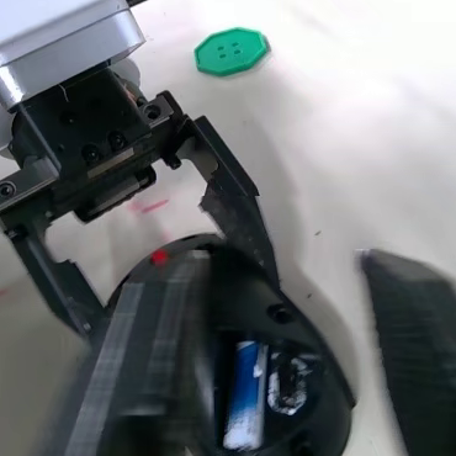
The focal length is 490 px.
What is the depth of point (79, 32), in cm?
13.4
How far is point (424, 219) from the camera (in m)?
0.22
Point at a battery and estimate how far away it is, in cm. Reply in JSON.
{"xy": [240, 393], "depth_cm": 15.7}
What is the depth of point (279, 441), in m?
0.15
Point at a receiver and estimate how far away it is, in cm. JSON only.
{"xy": [287, 404], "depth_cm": 15.3}
